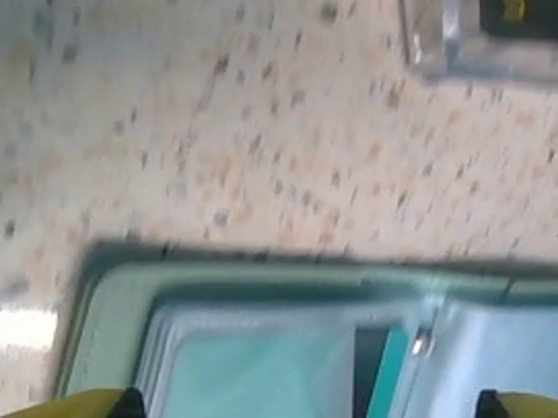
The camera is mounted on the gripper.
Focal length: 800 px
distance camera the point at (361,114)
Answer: 0.154m.
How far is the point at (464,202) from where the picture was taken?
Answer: 0.178m.
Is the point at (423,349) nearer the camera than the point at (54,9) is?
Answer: No.
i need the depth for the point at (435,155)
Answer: 0.168m.
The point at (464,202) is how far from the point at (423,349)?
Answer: 0.033m.
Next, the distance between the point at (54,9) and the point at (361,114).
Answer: 0.063m.
